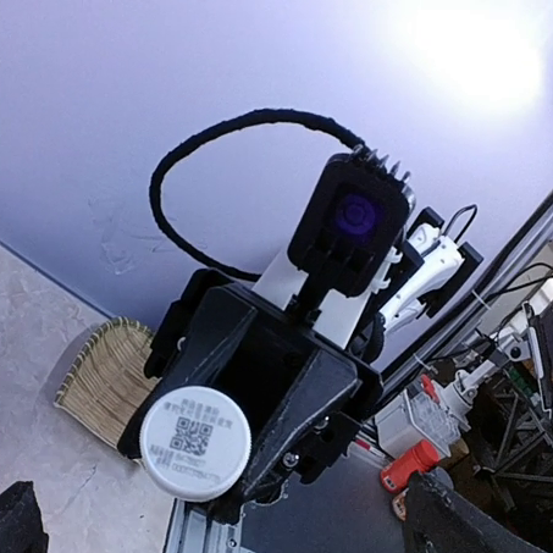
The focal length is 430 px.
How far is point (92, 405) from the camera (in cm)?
45.0
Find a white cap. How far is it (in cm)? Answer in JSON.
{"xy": [195, 433], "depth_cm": 9.5}
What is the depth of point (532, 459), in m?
2.77
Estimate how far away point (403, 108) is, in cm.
52.3
